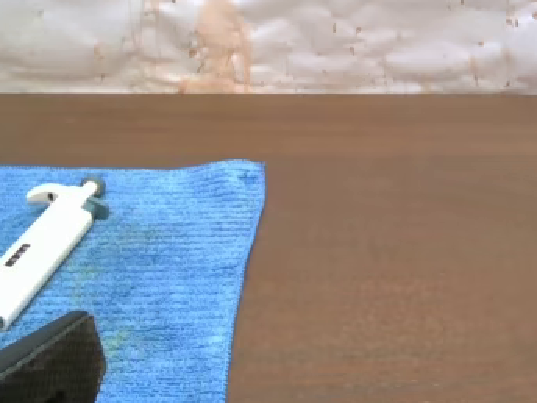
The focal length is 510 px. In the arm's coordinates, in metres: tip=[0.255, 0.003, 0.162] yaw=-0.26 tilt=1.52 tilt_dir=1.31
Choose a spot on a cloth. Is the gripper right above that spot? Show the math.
Cloth: pixel (150, 272)
Going straight down, the gripper lands: below the picture
Gap right in the picture ≈ -0.136 m
Gap up in the picture ≈ 0.192 m
Picture right, in the arm's axes = (cos(yaw), sin(yaw)) = (cos(-0.26), sin(-0.26)) = (0.966, -0.257)
Picture up, in the arm's axes = (-sin(yaw), cos(yaw)) = (0.257, 0.966)
Move = gap right · picture right + gap up · picture up = -0.136 · (0.966, -0.257) + 0.192 · (0.257, 0.966) = (-0.082, 0.220) m
Goal = tip + move = (0.255, 0.003) + (-0.082, 0.220) = (0.173, 0.223) m
Distance to move = √((-0.082)² + 0.220²) = 0.235 m
Lined up (within 0.02 m)? 0.235 ≥ 0.02, so no
